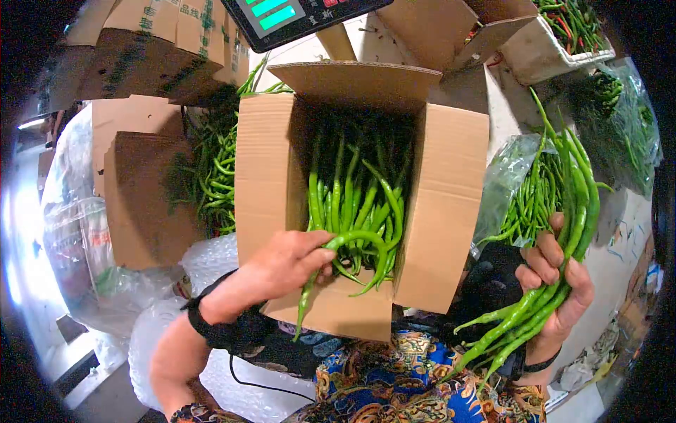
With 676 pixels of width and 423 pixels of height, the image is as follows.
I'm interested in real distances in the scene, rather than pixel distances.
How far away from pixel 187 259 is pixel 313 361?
468mm

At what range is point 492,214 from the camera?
0.406 m

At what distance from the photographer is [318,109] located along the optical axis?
34.3 centimetres

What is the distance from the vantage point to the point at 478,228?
421 mm

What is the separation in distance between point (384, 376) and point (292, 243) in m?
0.256

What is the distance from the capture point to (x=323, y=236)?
0.865 feet

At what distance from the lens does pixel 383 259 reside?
323mm

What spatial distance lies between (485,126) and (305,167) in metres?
0.276

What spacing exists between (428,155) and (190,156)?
0.623 m

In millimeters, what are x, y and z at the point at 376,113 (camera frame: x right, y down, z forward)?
(64, -170, 333)

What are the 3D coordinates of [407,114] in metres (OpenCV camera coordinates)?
(0.118, -0.172, 0.328)

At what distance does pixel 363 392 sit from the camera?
222mm

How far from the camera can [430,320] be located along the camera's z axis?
0.368 m

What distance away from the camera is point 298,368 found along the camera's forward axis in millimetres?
336

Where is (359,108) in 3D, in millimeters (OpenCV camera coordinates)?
(36, -182, 338)

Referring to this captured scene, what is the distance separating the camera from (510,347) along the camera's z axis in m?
0.134
